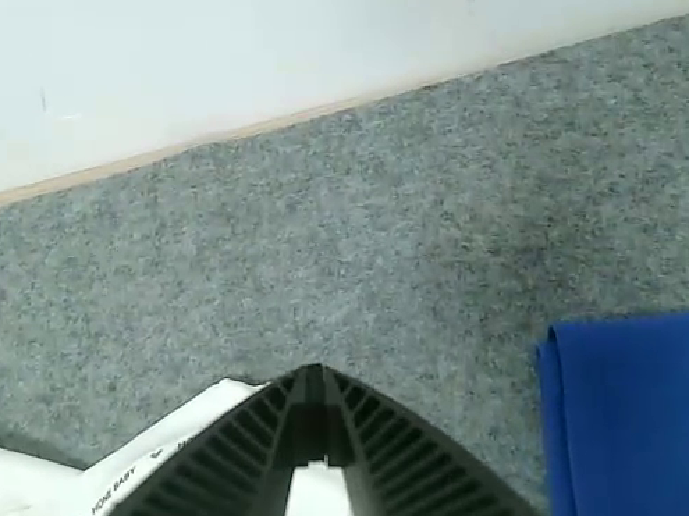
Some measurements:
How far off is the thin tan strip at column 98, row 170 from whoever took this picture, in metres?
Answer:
Estimated at 0.376 metres.
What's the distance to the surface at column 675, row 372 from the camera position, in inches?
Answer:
I'd estimate 10.3 inches.
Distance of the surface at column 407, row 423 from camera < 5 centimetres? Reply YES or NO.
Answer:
NO
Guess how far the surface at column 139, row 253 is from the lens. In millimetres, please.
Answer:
The camera is 346 millimetres from the surface at column 139, row 253.
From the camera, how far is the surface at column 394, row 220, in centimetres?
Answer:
I'd say 32.7 centimetres.
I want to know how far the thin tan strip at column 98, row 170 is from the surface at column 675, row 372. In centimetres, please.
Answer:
About 32.2 centimetres.
